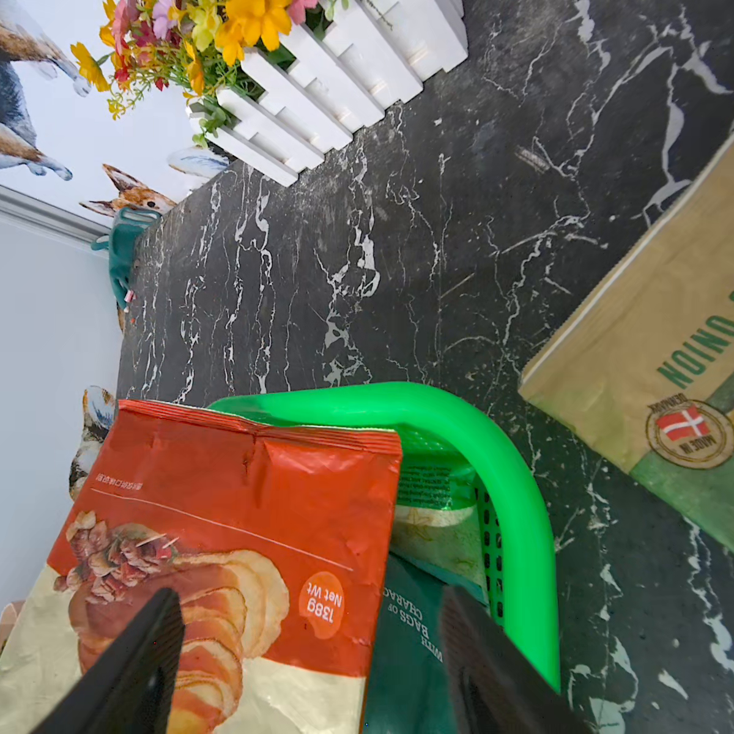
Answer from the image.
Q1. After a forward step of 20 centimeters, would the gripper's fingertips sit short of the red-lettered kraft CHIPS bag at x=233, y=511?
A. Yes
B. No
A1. B.

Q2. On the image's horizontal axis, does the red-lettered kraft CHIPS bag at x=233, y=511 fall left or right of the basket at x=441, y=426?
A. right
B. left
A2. B.

